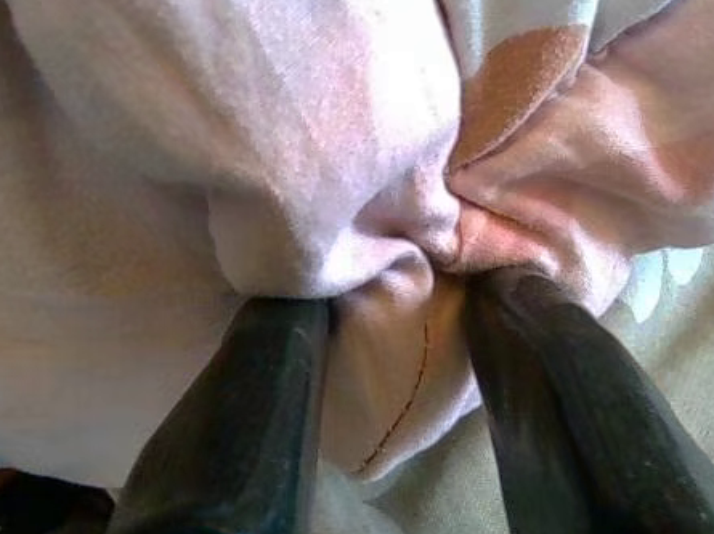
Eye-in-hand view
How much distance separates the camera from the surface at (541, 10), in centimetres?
7.9 cm
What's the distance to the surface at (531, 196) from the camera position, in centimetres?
9.5 cm
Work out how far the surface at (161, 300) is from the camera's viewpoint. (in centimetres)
9.1 cm
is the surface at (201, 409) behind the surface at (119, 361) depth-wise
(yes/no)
no
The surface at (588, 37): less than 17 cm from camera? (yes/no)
yes
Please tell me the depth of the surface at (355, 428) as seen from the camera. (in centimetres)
10.5 cm
